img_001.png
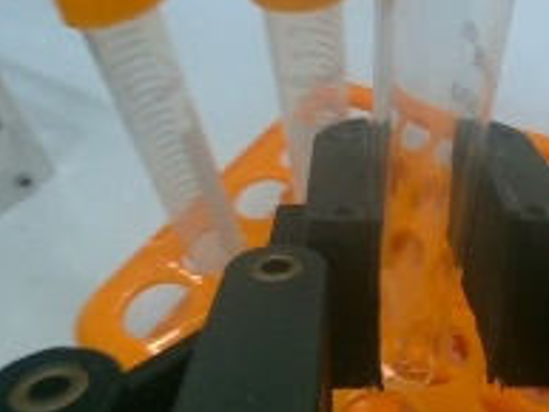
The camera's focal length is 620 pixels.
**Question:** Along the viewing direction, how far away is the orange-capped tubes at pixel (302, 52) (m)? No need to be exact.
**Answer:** Around 0.13 m.

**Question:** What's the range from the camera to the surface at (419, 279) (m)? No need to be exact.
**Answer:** Around 0.09 m.

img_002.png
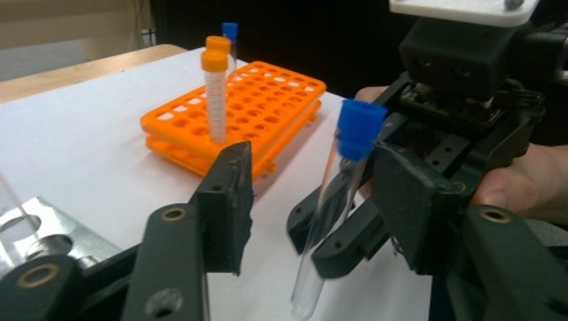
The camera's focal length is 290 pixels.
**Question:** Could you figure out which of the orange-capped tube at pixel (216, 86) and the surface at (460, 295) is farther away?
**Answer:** The orange-capped tube at pixel (216, 86).

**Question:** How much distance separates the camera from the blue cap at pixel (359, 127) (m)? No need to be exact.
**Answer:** Around 0.10 m.

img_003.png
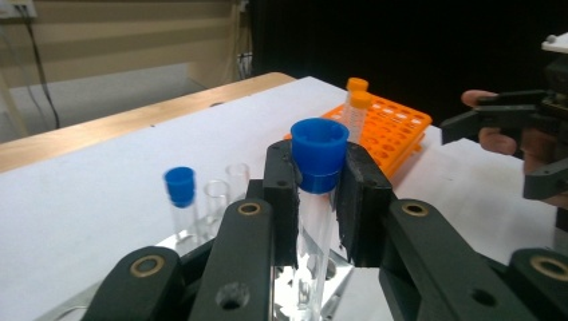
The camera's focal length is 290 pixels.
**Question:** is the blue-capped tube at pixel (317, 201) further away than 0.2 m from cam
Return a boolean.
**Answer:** False

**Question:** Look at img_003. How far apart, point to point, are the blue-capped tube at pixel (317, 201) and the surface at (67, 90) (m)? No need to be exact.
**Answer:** Around 1.74 m.

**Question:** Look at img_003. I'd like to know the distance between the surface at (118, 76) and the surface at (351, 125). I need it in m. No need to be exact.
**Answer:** Around 1.63 m.

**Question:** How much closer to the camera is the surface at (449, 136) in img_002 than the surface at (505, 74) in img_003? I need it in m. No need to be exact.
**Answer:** 0.76 m.

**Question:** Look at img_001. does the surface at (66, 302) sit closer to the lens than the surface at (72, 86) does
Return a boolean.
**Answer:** True

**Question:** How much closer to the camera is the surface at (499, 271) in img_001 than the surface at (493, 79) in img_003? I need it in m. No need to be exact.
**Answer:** 0.85 m.

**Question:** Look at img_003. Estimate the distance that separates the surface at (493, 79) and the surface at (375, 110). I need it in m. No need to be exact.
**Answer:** Around 0.73 m.

